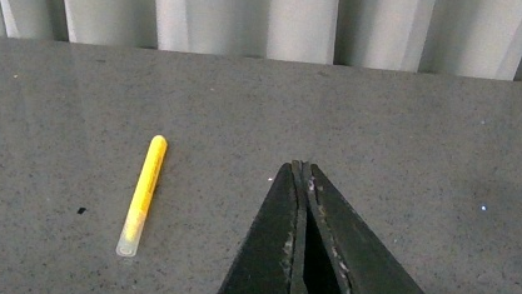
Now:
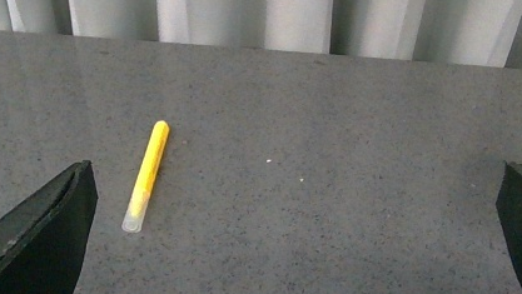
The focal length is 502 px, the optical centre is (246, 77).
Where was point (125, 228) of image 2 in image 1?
[120, 252]
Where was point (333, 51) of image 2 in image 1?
[337, 62]
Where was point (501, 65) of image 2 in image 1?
[510, 79]
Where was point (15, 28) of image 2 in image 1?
[10, 33]
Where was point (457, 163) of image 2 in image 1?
[466, 183]
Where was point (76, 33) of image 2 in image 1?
[73, 39]
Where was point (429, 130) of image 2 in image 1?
[437, 147]
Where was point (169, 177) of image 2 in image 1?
[166, 196]
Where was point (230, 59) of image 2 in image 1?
[231, 69]
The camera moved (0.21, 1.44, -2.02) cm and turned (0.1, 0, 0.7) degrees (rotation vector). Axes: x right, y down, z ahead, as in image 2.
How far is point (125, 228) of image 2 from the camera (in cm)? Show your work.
Same point in image 1: (120, 252)
Lens distortion: small
Corrected for the turn = (120, 252) rotated by (-0.1, 0, -0.7) degrees = (122, 255)
Parallax in y = 255 − 228 = 27 px
Pixels from centre = 255 − 77 = 178 px
Depth = (focal length × move down − pixels from centre × move ahead) ÷ parallax = (502 × 1.44 − 178 × (-2.02)) ÷ 27 = (722.88 − (-359.56)) ÷ 27 = 1082.44 ÷ 27 = 40.1 cm
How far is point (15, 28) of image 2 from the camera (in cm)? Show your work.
Same point in image 1: (10, 33)
Lens distortion: small
Corrected for the turn = (10, 33) rotated by (-0.1, 0, -0.7) degrees = (10, 37)
Parallax in y = 37 − 28 = 9 px, too small to triangulate
Depth by eye ≈ 70.2 cm
